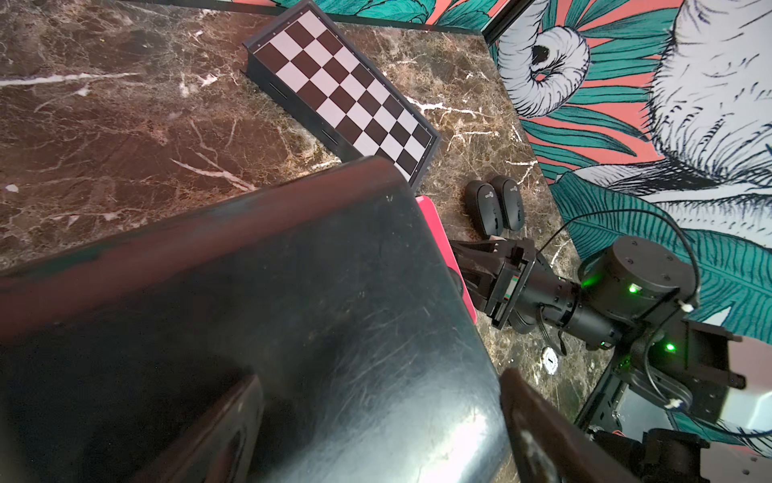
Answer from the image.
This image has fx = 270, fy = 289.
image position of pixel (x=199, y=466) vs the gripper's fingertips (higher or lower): lower
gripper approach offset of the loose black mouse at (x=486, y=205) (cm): 34
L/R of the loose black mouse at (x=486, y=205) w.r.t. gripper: right
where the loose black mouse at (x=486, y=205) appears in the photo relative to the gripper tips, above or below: above
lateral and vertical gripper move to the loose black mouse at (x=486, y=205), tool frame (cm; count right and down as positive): (17, 7)
